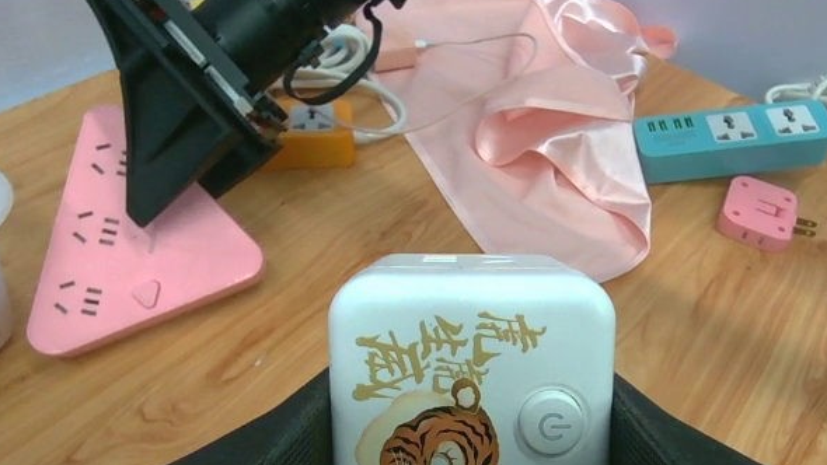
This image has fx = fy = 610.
Question: Find the true width of the pink plug at 759,223. Answer in centimeters. Answer in JSON.
Answer: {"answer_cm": 7.3}

Question: What's the camera's distance to the pink cloth? Answer in centimeters. Answer in JSON.
Answer: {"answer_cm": 49.7}

Question: Who's farther from the camera here, the pink power strip at 128,276 or the pink plug at 759,223? Answer in JSON.
Answer: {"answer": "pink plug"}

